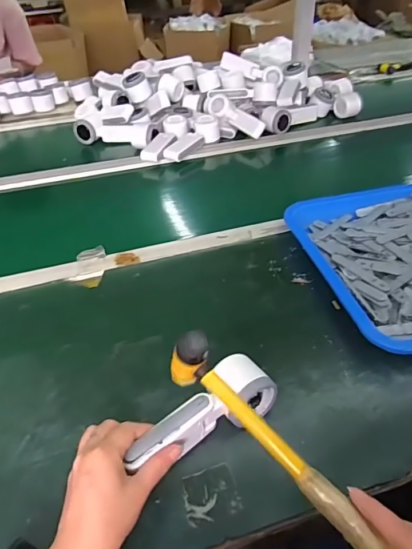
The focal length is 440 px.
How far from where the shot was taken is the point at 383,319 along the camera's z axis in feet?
1.77

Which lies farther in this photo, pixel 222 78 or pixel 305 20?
pixel 305 20

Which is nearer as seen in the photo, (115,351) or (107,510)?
(107,510)

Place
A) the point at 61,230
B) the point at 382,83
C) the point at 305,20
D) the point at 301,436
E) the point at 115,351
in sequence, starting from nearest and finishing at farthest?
the point at 301,436
the point at 115,351
the point at 305,20
the point at 382,83
the point at 61,230

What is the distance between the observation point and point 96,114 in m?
1.06

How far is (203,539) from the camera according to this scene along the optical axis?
0.38m

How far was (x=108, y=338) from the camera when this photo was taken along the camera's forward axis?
0.56 metres

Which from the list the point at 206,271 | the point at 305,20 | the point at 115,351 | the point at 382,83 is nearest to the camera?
the point at 115,351

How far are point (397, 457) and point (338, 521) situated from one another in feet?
0.53

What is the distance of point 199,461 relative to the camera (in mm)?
434

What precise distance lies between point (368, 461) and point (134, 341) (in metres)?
0.30

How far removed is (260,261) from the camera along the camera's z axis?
26.50 inches

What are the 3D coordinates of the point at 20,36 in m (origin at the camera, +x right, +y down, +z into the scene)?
(-0.665, -0.856, 1.576)

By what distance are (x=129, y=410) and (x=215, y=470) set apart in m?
0.12

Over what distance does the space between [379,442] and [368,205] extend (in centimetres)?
43.6

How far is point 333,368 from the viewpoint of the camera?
1.686 ft

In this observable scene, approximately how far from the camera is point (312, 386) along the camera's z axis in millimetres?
498

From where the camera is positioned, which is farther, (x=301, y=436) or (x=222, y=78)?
(x=222, y=78)

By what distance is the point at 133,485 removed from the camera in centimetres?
36.4

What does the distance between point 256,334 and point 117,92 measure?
788 millimetres

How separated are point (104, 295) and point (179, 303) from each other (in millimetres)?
111

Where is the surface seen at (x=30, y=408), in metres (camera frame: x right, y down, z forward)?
(-0.194, 0.148, 0.485)

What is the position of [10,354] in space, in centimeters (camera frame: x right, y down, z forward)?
(-24.0, 9.9, 54.0)
